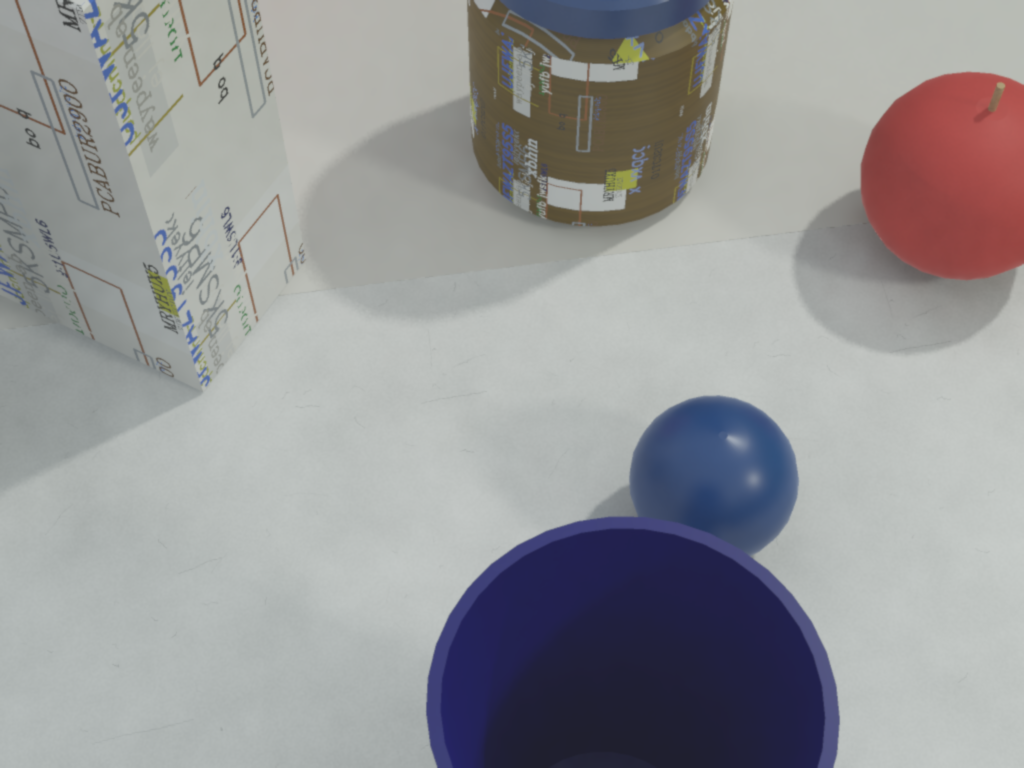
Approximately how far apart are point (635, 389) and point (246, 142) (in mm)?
144

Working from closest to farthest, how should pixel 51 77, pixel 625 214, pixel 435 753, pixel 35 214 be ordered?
pixel 435 753 < pixel 51 77 < pixel 35 214 < pixel 625 214

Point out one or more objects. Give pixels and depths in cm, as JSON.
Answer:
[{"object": "ball", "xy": [716, 471], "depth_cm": 41.3}]

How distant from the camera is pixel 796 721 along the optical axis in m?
0.327

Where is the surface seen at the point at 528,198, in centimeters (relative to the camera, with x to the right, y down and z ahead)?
(0.6, -6.3, 51.0)

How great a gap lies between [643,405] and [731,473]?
0.072 meters

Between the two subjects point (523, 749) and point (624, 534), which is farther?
point (523, 749)

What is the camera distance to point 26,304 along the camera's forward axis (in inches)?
19.62

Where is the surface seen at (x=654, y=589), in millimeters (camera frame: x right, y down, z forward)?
(33, 48, 348)

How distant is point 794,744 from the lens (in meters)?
0.327

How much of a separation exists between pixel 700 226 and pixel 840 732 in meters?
0.183

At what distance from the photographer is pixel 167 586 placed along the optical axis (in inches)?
17.53

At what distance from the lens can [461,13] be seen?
0.578 meters

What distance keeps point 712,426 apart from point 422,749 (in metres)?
0.121

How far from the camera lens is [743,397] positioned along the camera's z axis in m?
0.482

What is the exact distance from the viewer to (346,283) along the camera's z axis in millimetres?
507

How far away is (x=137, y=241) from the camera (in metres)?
0.423

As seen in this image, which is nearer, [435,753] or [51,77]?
[435,753]
